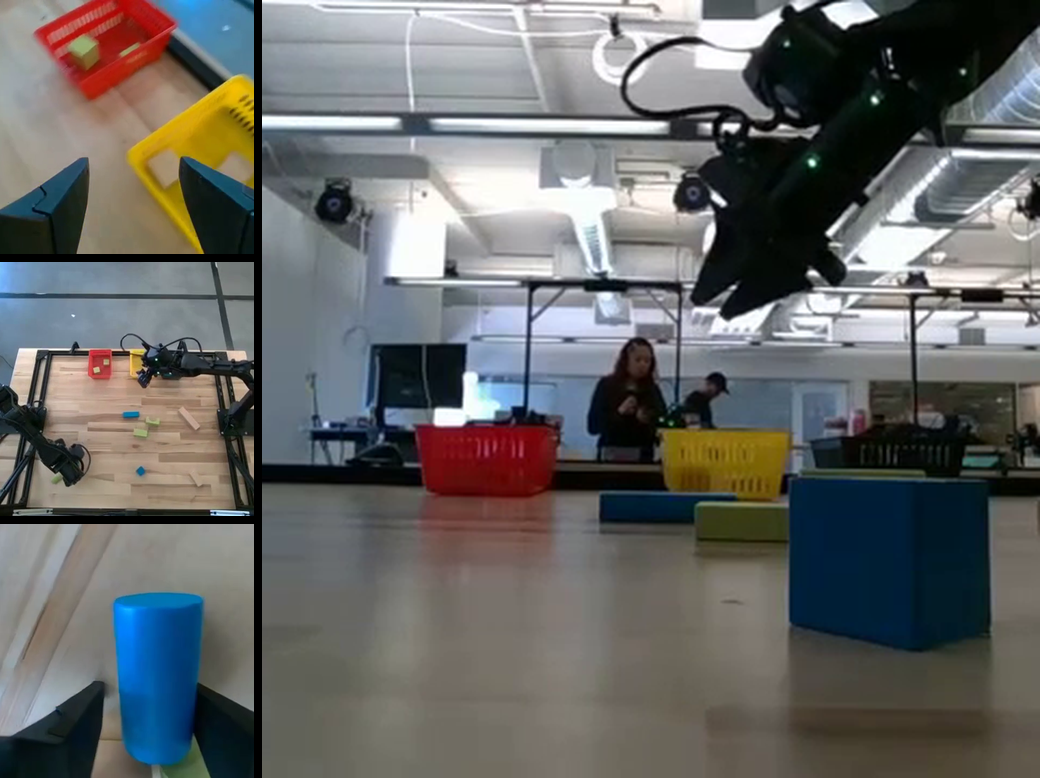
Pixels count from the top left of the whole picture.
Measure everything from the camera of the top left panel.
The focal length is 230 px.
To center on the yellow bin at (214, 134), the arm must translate right.
